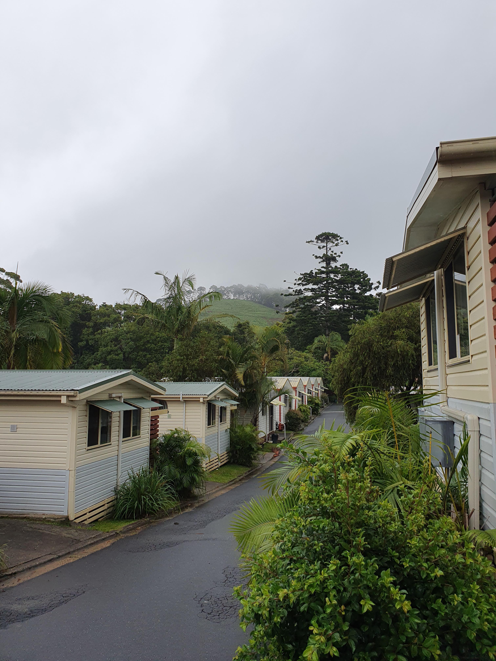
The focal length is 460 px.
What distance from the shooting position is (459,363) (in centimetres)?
561

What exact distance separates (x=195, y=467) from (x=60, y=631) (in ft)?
29.8

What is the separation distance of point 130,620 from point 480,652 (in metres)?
4.50

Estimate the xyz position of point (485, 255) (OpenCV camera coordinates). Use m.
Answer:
(2.20, -0.69, 4.28)

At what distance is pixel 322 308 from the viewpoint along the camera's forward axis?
63.6m

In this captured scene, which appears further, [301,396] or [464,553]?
[301,396]

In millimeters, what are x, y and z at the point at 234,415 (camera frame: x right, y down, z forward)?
(-743, 4640, 25375)

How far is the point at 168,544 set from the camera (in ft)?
32.0

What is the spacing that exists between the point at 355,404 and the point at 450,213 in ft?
11.1

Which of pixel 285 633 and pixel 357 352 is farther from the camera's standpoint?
pixel 357 352

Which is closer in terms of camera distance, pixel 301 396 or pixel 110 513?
pixel 110 513

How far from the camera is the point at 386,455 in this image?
4992 millimetres

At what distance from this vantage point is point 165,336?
4719 cm

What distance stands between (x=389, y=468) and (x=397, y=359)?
19.0 meters

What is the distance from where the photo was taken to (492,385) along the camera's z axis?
4062 mm

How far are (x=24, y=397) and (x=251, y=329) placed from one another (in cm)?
1829

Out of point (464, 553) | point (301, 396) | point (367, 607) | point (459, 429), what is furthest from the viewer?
point (301, 396)

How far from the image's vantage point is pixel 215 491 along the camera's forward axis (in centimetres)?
1597

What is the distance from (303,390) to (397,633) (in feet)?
146

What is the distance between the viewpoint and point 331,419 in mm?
40438

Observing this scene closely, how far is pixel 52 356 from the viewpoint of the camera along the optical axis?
17.4 metres

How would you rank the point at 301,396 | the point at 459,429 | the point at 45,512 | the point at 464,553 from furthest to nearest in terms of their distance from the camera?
the point at 301,396 > the point at 45,512 > the point at 459,429 > the point at 464,553

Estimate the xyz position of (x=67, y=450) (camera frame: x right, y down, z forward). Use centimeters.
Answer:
(-399, 266, 1025)
